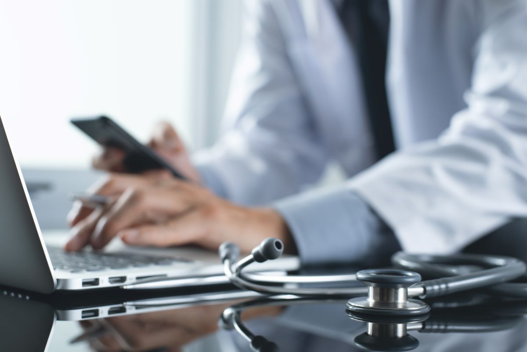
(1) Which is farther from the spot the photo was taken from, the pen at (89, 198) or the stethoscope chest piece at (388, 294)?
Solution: pen
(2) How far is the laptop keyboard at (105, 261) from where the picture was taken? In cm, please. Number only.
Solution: 52.4
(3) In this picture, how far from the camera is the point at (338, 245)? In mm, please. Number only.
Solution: 631
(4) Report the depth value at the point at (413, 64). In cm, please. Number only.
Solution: 83.1
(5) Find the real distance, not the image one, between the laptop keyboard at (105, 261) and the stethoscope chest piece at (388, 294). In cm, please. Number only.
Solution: 20.8
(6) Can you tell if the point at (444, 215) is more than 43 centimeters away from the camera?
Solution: Yes
